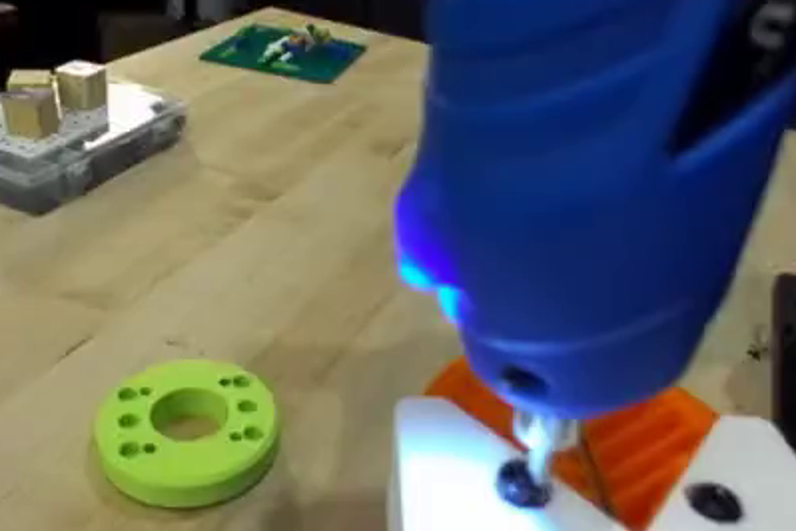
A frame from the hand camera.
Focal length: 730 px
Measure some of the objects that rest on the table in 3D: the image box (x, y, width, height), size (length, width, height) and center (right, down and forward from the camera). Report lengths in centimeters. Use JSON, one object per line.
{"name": "lime green plastic disc", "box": [94, 359, 185, 148], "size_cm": [8.4, 8.2, 2.1], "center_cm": [-10.4, 8.5, 35.3]}

